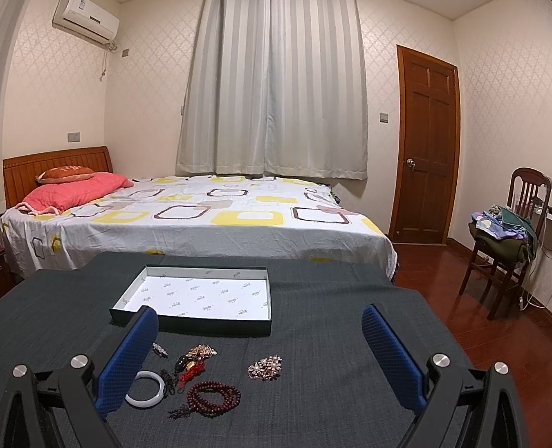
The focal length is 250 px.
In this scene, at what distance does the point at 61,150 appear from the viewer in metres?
1.451

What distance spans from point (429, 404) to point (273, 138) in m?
2.159

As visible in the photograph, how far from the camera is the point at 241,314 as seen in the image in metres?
0.481

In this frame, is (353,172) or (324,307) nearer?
(324,307)

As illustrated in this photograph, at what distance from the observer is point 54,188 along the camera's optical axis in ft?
3.583

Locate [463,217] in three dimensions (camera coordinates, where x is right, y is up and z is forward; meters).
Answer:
(2.044, 0.105, 2.174)

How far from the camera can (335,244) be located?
32.03 inches

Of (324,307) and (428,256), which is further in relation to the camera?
(428,256)

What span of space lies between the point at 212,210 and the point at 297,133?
130.7 cm

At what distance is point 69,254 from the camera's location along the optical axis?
805mm

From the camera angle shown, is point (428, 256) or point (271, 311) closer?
point (271, 311)

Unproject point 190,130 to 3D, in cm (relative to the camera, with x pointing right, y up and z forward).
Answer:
(-73.9, 83.1, 201.1)

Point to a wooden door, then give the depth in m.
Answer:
[426,147], 2.115 m

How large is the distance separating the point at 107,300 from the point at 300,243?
0.595m

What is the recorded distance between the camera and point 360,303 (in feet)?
1.718

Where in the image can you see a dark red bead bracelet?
[214,396]

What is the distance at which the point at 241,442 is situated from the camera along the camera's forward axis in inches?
8.58

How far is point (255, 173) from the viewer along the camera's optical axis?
210.6 centimetres

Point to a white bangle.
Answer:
[145,388]

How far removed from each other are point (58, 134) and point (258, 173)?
1.818m

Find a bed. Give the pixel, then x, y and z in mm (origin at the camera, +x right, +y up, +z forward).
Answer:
(191, 217), at (-321, 27, 921)
